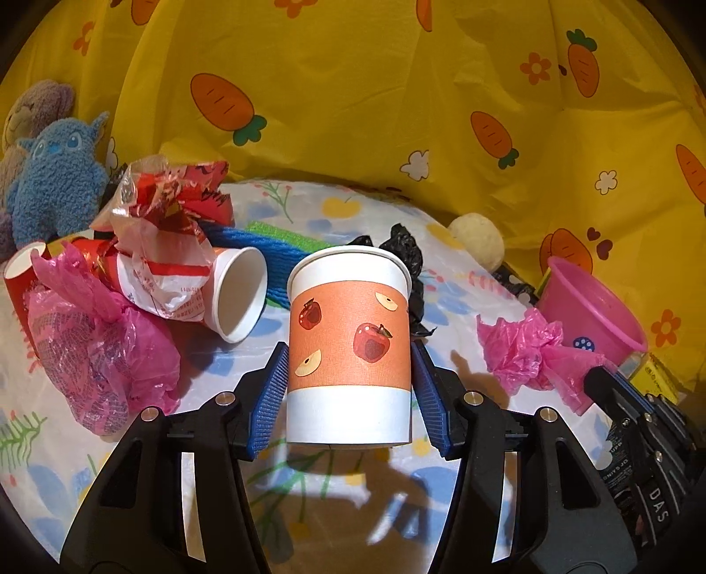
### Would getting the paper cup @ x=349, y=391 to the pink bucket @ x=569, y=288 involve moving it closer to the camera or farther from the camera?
farther

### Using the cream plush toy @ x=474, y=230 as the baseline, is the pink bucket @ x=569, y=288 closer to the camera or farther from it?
closer

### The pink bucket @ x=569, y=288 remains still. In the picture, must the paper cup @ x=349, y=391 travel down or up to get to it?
up

